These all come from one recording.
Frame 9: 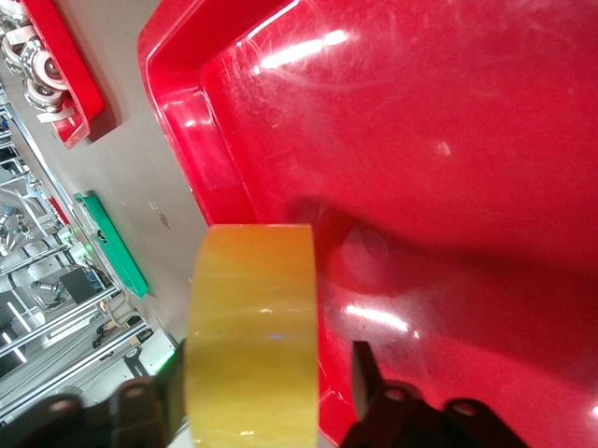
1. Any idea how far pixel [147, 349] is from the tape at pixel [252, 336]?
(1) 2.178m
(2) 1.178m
2
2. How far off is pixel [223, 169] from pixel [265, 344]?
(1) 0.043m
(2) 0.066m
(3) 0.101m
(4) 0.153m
4
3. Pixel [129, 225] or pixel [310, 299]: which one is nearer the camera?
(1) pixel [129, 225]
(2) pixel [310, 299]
2
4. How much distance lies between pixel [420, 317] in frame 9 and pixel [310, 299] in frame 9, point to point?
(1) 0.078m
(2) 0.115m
1
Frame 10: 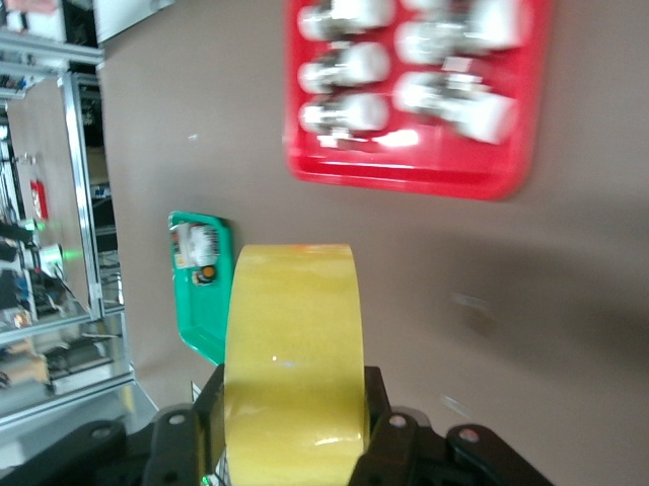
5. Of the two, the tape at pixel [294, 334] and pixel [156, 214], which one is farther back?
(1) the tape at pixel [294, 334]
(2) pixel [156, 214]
2
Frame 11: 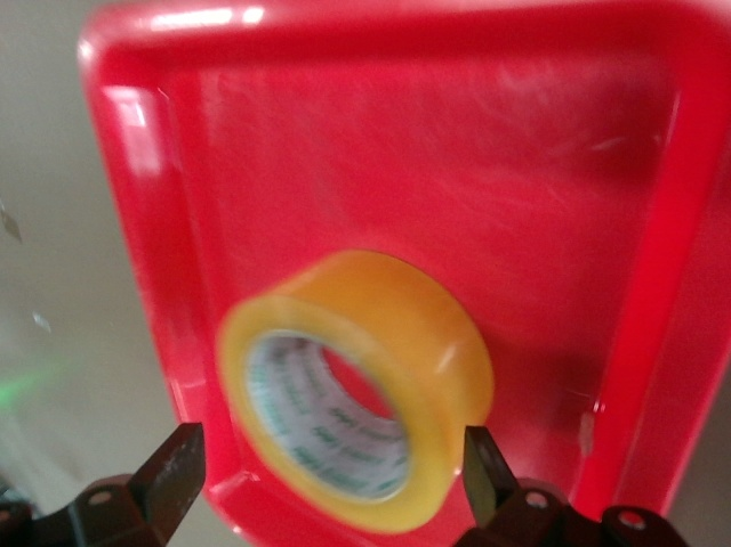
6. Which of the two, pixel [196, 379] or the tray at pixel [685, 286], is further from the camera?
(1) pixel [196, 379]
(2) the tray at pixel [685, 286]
1
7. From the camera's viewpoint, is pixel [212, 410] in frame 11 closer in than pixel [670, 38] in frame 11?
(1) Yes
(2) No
2
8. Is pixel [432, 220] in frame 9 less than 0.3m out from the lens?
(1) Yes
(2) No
1
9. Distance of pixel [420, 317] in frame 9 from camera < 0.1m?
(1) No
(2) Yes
1
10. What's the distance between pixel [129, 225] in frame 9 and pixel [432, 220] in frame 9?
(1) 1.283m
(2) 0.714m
2
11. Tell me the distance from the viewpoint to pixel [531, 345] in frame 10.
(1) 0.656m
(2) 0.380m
2
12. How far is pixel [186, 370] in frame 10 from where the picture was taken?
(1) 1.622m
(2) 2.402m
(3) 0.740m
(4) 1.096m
4
